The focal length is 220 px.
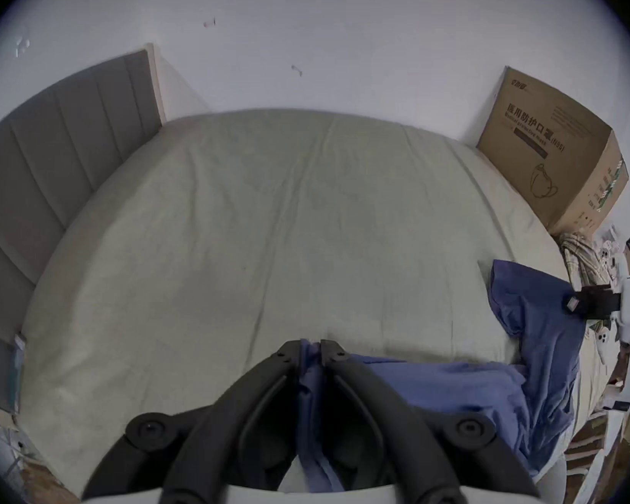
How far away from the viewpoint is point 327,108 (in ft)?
2.478

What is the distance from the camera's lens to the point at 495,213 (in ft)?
1.473

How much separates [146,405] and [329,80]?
3.297 feet

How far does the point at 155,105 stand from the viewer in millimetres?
579

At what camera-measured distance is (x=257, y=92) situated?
68.3cm

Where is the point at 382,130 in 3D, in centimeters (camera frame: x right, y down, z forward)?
(24.1, -43.5, 67.8)

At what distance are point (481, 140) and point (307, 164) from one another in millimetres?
999

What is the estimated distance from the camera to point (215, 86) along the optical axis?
2.088 feet

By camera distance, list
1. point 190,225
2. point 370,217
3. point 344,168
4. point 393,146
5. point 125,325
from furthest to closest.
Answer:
point 393,146 → point 344,168 → point 370,217 → point 190,225 → point 125,325

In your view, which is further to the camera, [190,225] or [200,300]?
[190,225]

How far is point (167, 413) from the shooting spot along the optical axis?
0.513 ft

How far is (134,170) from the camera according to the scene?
0.437 meters

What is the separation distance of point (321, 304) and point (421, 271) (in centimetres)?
16.6

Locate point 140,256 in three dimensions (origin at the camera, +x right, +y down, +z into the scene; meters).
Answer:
(-0.279, 0.006, 0.275)

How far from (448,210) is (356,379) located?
0.463m

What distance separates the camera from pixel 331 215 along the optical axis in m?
0.362

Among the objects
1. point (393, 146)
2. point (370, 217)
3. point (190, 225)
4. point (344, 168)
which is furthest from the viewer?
point (393, 146)

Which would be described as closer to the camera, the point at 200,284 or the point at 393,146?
the point at 200,284

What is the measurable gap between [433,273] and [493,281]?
12.3 centimetres

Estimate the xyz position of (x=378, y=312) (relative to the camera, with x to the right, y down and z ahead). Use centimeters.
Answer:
(8.1, 7.7, 26.1)

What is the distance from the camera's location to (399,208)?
0.396 m

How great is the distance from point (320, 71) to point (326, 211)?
26.20 inches

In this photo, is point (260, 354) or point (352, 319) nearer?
point (260, 354)
